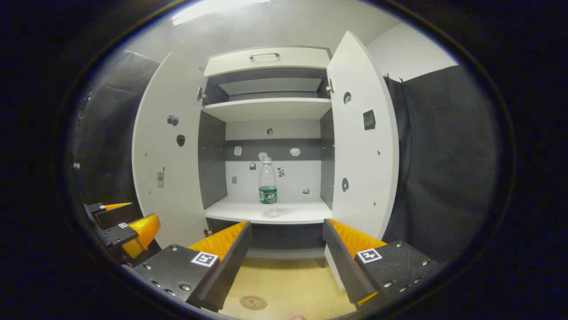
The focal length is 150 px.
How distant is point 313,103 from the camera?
1.464ft

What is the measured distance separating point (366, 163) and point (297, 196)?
481 mm

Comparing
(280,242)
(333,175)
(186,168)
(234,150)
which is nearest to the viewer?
(186,168)

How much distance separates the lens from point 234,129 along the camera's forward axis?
2.176ft

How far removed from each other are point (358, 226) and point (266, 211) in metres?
0.329

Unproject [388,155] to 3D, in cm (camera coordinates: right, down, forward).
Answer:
(16.0, -1.4, 17.7)

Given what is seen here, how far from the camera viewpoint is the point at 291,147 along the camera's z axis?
66.4cm

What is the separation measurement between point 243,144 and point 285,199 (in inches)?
14.33

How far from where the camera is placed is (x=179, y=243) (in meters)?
0.250

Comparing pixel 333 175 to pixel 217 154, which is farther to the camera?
pixel 217 154

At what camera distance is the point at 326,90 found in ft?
1.336

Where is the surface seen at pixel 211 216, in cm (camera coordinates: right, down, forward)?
(-25.7, 21.1, 41.8)

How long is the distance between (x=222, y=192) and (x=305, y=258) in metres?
0.511

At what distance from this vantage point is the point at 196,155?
405 mm

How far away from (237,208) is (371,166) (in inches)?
18.76

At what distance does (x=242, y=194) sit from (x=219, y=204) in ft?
0.538

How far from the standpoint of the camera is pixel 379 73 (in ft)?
0.502

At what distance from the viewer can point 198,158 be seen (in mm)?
421

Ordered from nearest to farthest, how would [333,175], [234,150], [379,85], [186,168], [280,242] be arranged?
[379,85] → [186,168] → [333,175] → [280,242] → [234,150]

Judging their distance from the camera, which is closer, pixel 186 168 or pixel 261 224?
pixel 186 168

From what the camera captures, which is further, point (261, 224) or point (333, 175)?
point (261, 224)

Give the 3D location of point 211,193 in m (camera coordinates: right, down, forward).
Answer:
(-0.297, 0.136, 0.509)

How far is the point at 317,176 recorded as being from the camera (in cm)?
67.1
